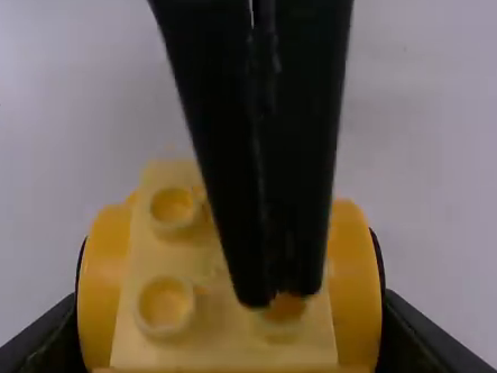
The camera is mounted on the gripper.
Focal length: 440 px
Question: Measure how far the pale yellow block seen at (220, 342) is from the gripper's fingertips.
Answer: 1.5 in.

